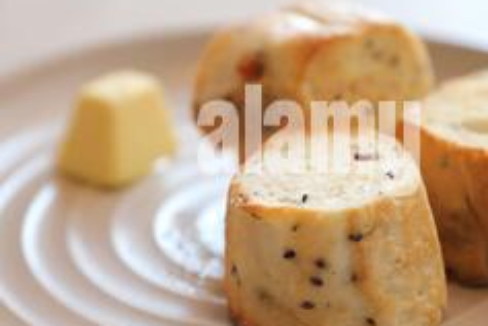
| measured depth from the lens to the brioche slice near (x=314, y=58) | 55 cm |
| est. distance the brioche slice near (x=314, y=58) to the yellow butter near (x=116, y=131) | 6 cm |
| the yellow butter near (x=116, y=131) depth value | 57 cm |
